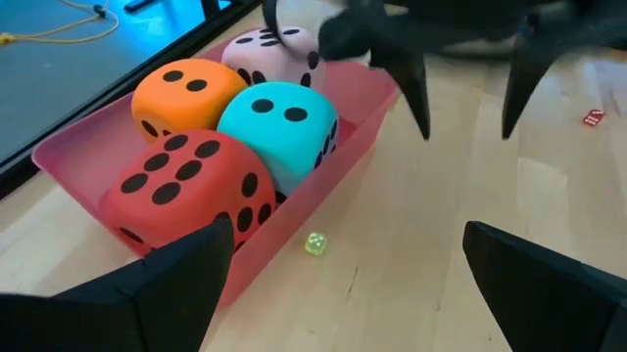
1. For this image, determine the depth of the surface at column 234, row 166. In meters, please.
Roughly 0.187 m.
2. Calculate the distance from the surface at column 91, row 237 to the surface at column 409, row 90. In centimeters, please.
Just about 27.7 cm.
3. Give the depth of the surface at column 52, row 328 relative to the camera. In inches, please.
The surface at column 52, row 328 sits about 1.7 in away.
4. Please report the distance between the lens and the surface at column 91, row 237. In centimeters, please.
26.4 cm or so.
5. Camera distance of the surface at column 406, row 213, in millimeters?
About 282 mm.
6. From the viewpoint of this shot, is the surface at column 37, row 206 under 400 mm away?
yes
